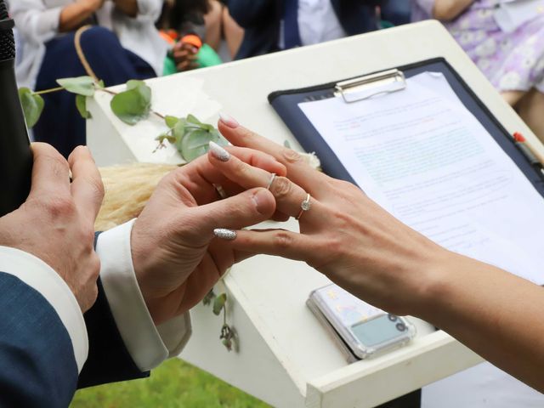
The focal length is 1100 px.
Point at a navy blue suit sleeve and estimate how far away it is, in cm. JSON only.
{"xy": [104, 346], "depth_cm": 71.4}
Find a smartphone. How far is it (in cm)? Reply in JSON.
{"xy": [359, 322], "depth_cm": 77.7}
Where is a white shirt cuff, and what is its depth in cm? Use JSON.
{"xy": [133, 303], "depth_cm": 71.0}
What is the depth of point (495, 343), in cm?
65.9
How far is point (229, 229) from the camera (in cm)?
68.0
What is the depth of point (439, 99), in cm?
97.4
